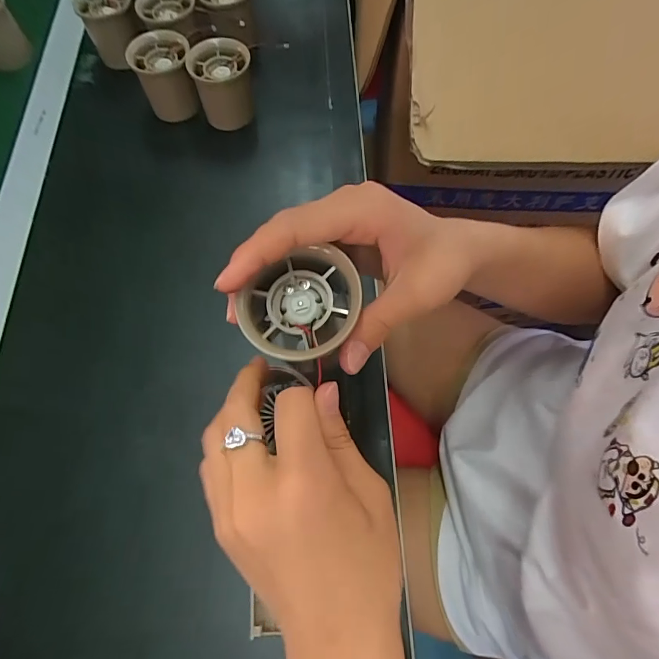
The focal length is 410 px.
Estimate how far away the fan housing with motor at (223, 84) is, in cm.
38.9
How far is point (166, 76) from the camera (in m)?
0.37
